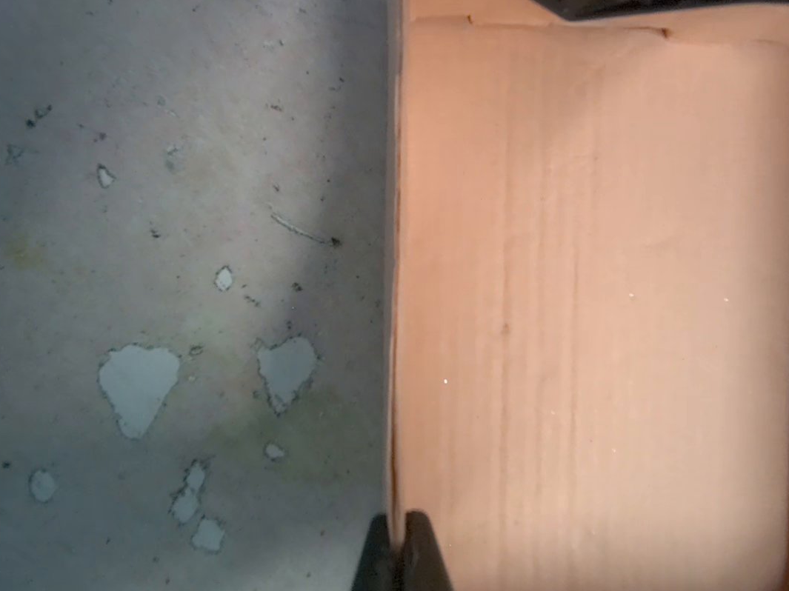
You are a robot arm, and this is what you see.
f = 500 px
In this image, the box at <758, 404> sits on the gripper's right.
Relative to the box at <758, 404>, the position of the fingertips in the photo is lower.
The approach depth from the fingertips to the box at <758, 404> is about 3.2 centimetres.
